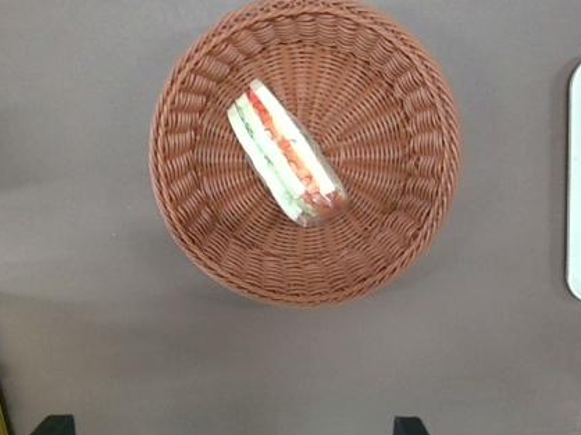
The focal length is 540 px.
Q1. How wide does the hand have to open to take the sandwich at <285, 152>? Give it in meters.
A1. approx. 0.053 meters

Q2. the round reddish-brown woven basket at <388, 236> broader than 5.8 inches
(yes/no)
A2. yes

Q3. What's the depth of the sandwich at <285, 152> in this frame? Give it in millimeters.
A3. approx. 462 millimeters

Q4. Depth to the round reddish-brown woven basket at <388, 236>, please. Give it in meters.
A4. approx. 0.554 meters

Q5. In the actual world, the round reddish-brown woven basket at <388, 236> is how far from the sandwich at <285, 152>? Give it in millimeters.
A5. approx. 157 millimeters

